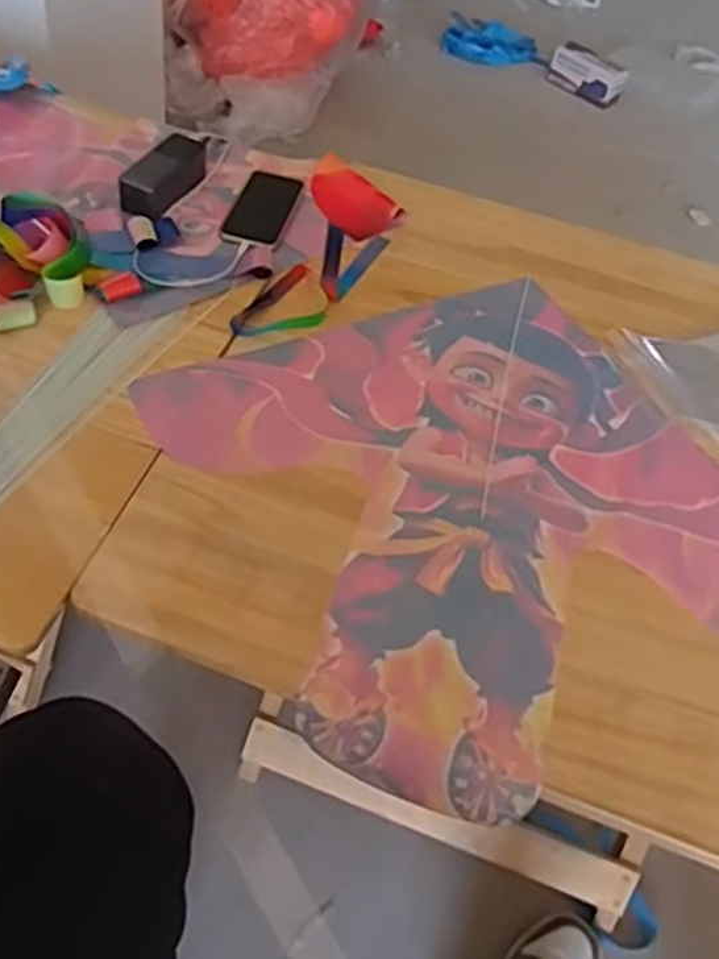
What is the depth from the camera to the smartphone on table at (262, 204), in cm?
110.5
